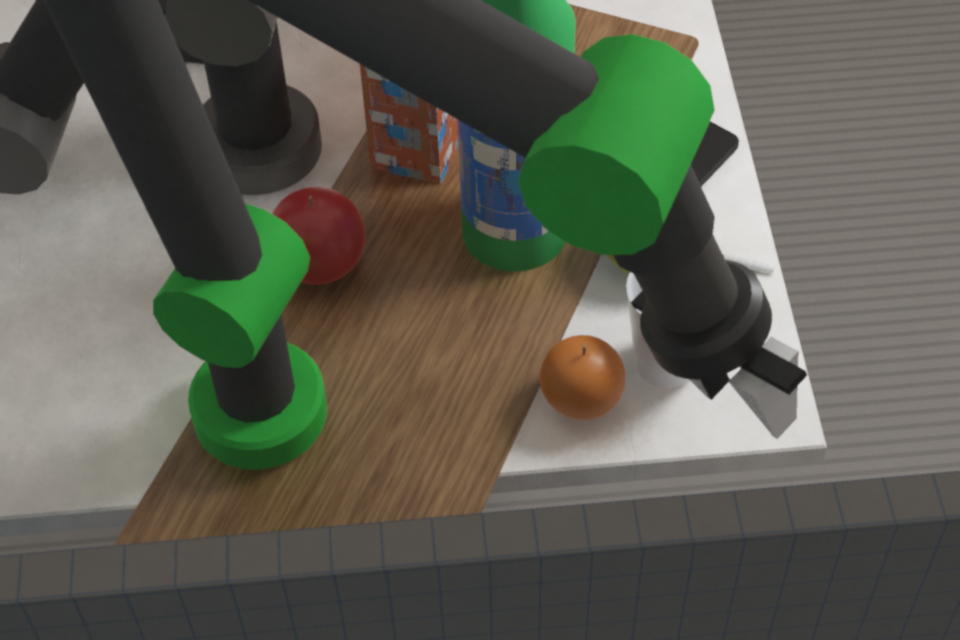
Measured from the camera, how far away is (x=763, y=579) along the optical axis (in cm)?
63.8

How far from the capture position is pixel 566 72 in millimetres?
836

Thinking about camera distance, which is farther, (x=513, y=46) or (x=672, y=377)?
(x=672, y=377)

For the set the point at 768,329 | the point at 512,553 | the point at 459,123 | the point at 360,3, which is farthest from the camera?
the point at 459,123

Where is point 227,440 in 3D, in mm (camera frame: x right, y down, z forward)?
(-186, 89, 1221)

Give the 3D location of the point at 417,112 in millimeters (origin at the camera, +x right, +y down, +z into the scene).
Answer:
(-51, -169, 1352)

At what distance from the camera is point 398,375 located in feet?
4.251

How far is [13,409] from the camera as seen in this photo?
1.286 m

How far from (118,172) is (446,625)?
0.879 metres

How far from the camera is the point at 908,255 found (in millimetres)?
2198

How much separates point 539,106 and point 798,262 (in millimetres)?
1417

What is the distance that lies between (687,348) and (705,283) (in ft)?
0.141

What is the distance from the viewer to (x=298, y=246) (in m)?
1.144

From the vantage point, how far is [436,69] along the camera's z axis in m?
0.836

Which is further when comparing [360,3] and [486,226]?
[486,226]

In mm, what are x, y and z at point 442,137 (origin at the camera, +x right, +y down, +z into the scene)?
(-31, -152, 1382)

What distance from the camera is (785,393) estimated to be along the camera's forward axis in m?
0.961

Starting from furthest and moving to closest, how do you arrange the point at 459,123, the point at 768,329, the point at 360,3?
the point at 459,123
the point at 768,329
the point at 360,3

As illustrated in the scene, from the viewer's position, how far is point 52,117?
4.331 feet

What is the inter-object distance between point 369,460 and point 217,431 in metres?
0.115

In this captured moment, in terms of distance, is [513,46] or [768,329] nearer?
[513,46]

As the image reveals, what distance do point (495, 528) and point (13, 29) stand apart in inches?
42.76

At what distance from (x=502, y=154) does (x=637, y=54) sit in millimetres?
405
